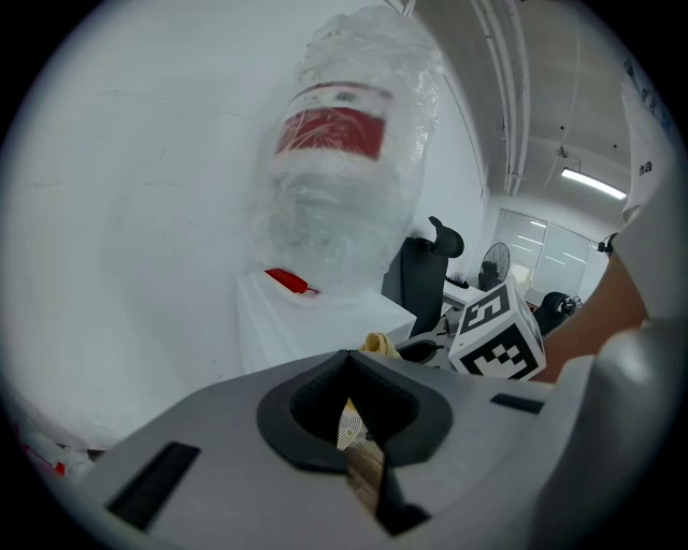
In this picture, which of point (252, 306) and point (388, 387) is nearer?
point (388, 387)

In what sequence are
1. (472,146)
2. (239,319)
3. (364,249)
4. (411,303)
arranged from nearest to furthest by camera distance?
(364,249) < (239,319) < (411,303) < (472,146)

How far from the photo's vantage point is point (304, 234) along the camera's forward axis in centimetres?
16.3

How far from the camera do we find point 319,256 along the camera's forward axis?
6.90 inches

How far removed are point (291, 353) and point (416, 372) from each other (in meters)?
0.122

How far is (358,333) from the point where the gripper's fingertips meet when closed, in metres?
0.099

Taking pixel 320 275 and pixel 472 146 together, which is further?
pixel 472 146

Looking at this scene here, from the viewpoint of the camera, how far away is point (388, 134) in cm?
13.9

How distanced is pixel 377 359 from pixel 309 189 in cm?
15.6

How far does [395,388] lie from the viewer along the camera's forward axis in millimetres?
64

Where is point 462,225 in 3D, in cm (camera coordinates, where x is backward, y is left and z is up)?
(-132.6, -113.3, 46.3)

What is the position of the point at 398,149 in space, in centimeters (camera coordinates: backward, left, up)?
(-14.6, -5.8, 13.4)

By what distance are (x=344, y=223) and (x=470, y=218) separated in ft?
6.631

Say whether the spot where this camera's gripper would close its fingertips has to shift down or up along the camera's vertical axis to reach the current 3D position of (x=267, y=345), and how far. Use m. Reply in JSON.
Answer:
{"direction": "down", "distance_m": 0.022}

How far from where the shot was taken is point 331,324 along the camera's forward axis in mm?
207

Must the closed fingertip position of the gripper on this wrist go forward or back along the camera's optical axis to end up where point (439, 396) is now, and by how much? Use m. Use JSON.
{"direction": "back", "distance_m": 0.058}

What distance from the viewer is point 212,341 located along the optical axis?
0.300 metres

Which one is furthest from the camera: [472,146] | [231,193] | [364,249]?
[472,146]

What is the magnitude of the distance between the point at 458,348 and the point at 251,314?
0.227 metres

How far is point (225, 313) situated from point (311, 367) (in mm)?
334

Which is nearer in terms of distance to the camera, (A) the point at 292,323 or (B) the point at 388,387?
(B) the point at 388,387

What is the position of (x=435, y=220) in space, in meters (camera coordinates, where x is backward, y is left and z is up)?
(-0.597, -0.373, 0.215)

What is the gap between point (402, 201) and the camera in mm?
171

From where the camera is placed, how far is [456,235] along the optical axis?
0.717 meters

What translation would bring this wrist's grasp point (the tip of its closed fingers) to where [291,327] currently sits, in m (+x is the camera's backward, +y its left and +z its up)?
(-0.074, 0.072, -0.012)

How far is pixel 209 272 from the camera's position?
26.2 centimetres

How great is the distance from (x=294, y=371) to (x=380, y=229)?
0.158 m
